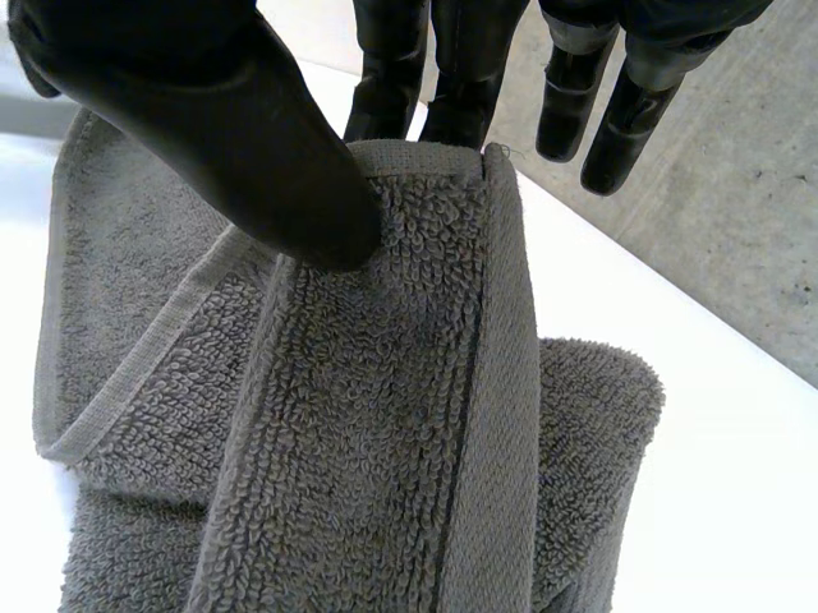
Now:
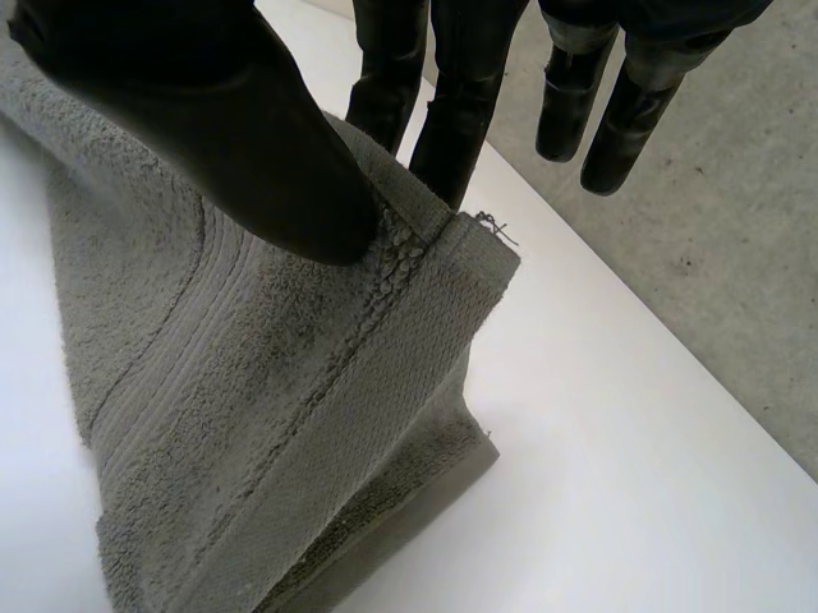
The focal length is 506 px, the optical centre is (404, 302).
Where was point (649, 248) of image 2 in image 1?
[750, 276]
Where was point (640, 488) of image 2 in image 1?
out of view
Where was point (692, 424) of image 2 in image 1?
out of view
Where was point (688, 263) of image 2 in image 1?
[806, 289]
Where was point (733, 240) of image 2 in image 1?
out of view
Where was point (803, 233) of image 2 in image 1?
out of view
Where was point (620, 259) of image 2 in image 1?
[714, 294]
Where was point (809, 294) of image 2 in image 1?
out of view
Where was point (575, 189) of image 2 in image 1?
[645, 220]
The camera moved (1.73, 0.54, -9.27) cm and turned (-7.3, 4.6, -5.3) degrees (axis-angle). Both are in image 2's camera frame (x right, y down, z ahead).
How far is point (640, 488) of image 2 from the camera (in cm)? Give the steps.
In image 1: out of view, so can't triangulate
Estimated depth ≈ 41.7 cm
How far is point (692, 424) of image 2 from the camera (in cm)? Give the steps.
In image 1: out of view, so can't triangulate
Estimated depth ≈ 52.5 cm
